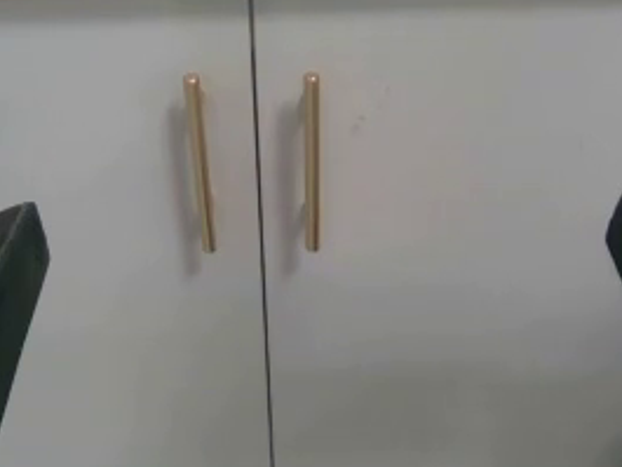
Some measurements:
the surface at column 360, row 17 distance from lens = 0.527 meters
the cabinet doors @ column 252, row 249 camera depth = 0.640 meters
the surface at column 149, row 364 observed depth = 0.713 meters
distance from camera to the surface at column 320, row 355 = 0.718 meters
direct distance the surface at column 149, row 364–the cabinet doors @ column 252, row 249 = 0.169 meters
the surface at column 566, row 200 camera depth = 0.628 meters
